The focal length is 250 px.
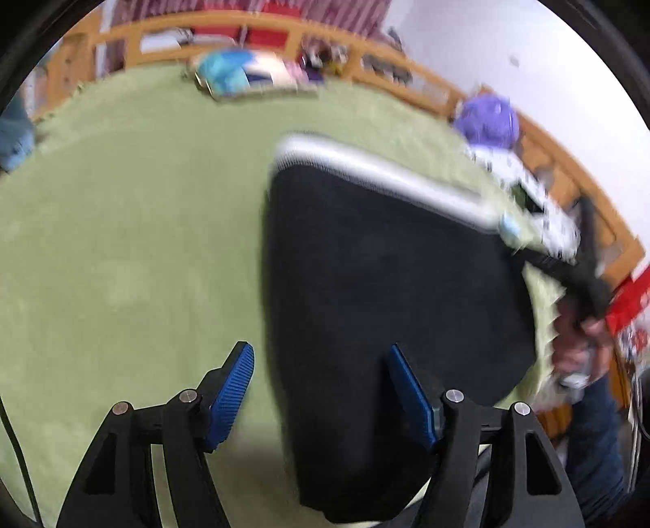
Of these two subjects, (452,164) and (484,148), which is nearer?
(452,164)

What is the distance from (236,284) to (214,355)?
6.0 centimetres

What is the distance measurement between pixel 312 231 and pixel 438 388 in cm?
12.6

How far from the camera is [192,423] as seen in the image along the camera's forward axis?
0.201 ft

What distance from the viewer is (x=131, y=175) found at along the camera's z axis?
0.730 feet

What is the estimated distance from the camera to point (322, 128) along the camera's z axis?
43.7 centimetres

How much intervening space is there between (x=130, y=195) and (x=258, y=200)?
15.2cm

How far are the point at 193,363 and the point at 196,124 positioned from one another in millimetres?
396

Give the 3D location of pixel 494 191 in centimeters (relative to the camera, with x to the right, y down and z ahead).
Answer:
(58.5, -30.8, 65.5)

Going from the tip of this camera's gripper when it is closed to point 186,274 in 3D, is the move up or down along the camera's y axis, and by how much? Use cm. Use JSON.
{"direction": "up", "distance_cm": 4.1}

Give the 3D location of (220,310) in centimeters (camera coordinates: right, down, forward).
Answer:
(-7.4, 2.1, 17.5)

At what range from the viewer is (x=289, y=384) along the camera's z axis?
13.7 centimetres

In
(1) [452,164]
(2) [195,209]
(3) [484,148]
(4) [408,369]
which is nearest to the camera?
(4) [408,369]

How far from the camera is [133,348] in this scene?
0.14 metres

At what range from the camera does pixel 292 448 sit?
135mm

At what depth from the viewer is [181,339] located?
0.15 m

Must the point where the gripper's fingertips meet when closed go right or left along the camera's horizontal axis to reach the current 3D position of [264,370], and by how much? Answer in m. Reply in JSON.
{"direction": "left", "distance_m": 0.038}

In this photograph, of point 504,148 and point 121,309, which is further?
point 504,148

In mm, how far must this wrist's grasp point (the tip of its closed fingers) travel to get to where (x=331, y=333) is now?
11

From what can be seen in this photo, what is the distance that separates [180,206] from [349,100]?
75.0 cm

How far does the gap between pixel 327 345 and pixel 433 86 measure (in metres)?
1.81

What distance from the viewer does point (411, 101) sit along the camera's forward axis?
1.01m

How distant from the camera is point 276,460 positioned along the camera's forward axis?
0.419 ft

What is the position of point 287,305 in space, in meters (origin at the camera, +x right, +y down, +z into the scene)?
(-0.020, 0.014, 0.152)

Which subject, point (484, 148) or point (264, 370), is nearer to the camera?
point (264, 370)

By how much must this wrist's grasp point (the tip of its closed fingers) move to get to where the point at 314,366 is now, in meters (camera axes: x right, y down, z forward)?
(-0.003, 0.011, 0.000)

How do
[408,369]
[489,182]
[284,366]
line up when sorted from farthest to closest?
[489,182]
[284,366]
[408,369]
